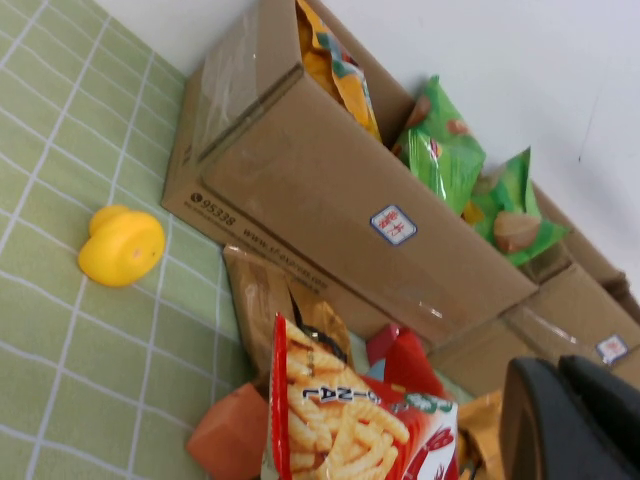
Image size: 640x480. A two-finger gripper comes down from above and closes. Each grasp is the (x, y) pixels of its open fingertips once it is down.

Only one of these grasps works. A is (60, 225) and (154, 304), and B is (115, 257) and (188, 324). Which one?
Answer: A

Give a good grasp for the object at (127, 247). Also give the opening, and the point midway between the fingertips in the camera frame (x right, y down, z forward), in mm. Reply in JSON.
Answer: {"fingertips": [[76, 222], [151, 295]], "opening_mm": 59, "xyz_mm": [-117, 7, 352]}

